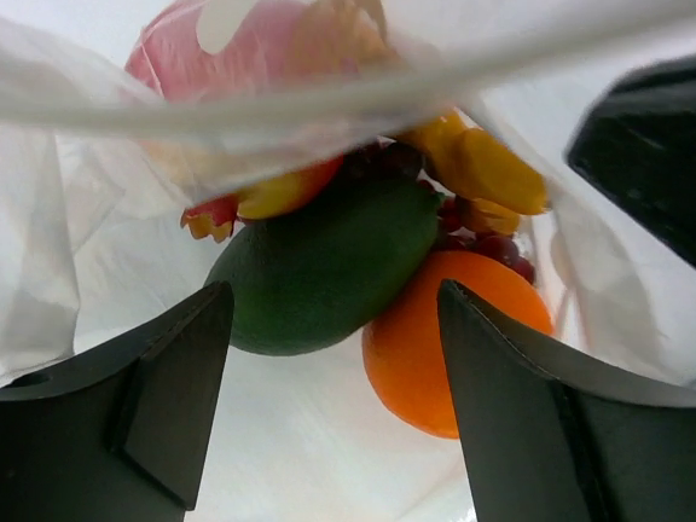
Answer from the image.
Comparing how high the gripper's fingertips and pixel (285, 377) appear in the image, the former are higher.
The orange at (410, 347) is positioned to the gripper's right.
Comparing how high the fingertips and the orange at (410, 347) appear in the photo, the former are higher.
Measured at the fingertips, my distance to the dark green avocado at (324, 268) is 1.4 centimetres.
